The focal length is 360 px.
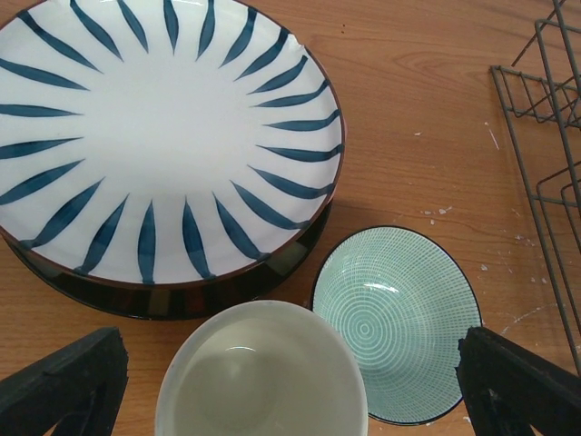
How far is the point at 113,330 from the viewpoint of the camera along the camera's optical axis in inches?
3.54

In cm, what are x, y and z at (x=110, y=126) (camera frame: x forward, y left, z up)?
(19.7, 9.9, 5.2)

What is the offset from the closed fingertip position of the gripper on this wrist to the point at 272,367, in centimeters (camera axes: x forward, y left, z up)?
(13.3, 1.1, -6.1)

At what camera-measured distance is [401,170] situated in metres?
0.319

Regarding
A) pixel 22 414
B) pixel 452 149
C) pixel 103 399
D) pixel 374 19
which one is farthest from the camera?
pixel 374 19

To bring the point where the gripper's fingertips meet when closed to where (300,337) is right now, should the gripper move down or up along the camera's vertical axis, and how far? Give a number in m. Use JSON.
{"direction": "down", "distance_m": 0.023}

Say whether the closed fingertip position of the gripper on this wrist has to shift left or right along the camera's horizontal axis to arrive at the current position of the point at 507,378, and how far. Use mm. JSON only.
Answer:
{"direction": "right", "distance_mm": 44}

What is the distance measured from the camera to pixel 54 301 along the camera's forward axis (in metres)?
0.215

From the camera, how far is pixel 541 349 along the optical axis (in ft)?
0.959

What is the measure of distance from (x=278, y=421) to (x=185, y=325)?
8.2 cm

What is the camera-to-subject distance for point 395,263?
25.0cm

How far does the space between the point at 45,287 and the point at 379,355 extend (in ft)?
0.719

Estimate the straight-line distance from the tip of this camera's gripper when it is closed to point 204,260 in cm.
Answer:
9.5

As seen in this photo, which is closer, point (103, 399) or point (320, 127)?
point (103, 399)

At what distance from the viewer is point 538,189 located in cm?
35.6

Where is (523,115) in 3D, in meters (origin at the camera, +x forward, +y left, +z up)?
(0.391, -0.262, 0.115)

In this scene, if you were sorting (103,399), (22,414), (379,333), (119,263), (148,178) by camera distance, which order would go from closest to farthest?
(22,414), (103,399), (119,263), (148,178), (379,333)

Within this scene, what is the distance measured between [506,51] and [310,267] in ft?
1.242

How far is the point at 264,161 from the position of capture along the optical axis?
0.210 metres

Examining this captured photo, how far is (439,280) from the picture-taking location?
238mm

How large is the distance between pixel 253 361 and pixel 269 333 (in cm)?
4.6

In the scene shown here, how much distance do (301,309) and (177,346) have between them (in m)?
0.114

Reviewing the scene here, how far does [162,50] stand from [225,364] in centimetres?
20.5

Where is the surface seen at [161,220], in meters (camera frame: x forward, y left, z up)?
(0.183, 0.065, -0.001)

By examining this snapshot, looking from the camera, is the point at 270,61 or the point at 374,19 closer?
the point at 270,61

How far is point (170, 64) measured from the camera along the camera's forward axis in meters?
0.223

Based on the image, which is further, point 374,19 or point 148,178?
point 374,19
